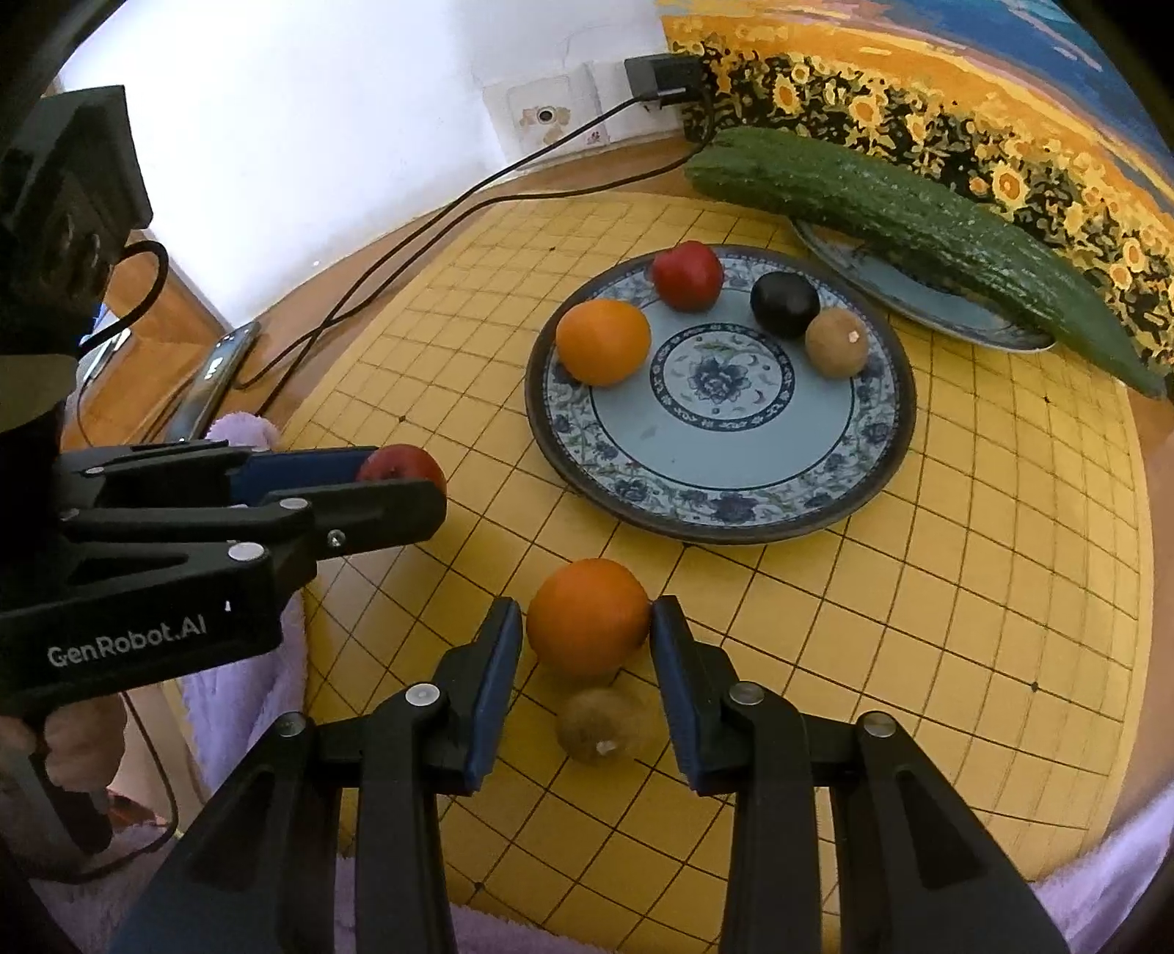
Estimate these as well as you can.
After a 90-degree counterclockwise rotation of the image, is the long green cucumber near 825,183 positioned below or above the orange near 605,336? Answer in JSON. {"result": "above"}
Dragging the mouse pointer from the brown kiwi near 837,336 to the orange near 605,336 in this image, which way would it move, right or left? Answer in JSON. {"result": "left"}
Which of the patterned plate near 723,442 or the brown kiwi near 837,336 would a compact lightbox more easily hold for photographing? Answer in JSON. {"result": "the brown kiwi"}
